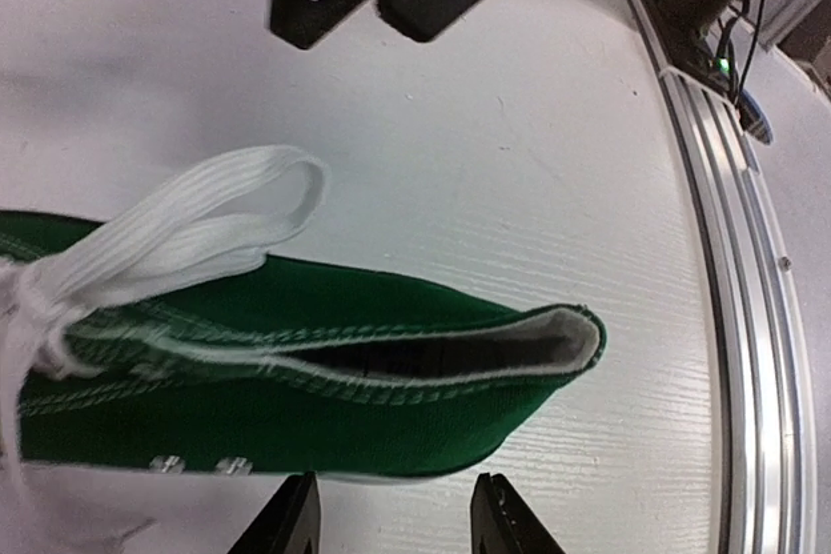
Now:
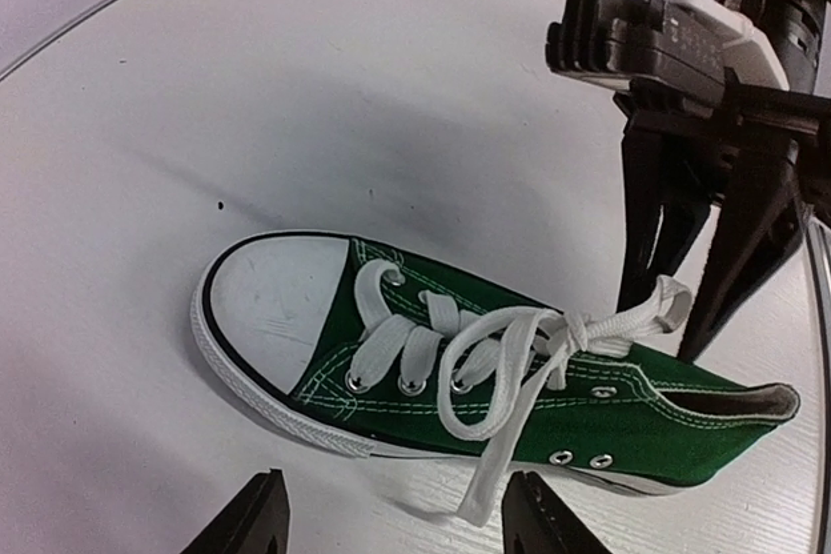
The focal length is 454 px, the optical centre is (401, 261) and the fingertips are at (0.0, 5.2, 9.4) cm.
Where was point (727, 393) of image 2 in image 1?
[457, 333]
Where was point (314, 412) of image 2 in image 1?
out of view
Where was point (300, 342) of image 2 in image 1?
out of view
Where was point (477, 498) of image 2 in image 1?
[64, 543]
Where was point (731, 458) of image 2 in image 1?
[505, 432]
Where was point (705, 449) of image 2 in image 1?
[427, 432]
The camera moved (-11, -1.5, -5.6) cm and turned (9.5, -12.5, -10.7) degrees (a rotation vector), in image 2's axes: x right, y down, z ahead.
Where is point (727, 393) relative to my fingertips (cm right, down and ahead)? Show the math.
Match in image 1: (457, 333)
Lens distortion: too large to triangulate
Estimated depth: about 15.1 cm
Right of the camera: about 13.7 cm
Down from the camera: about 5.5 cm
Offset = (right, down, depth) - fingertips = (13.7, 5.5, 15.1) - (0.0, 5.2, 9.4) = (13.7, 0.3, 5.7) cm
Between the fingers? no
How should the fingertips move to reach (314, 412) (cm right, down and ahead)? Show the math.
Match in image 1: out of view, so can't triangulate
Estimated depth: about 15.2 cm
Right of the camera: about -3.0 cm
Down from the camera: about 5.3 cm
Offset = (right, down, depth) - fingertips = (-3.0, 5.3, 15.2) - (0.0, 5.2, 9.4) = (-3.0, 0.1, 5.8) cm
Between the fingers? no
